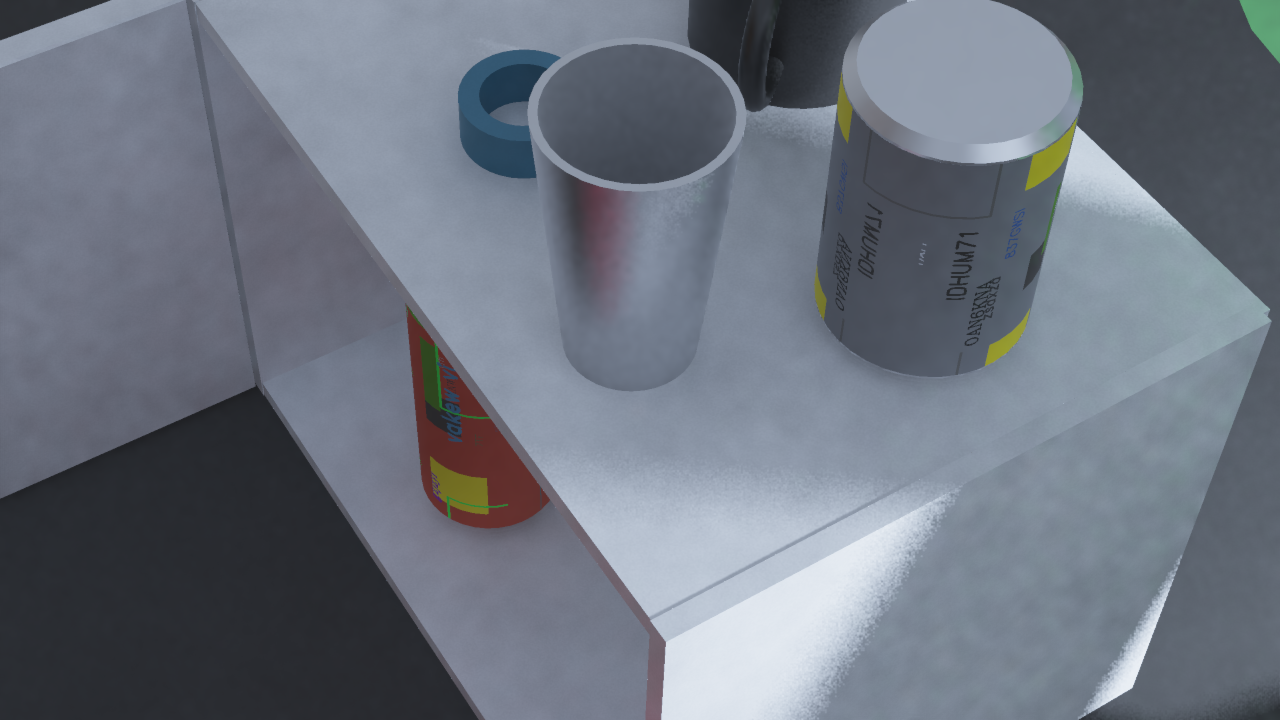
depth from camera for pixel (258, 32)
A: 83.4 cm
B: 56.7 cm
A
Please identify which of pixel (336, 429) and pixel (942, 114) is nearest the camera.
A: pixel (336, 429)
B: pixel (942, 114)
B
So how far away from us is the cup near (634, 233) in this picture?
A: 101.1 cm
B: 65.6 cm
B
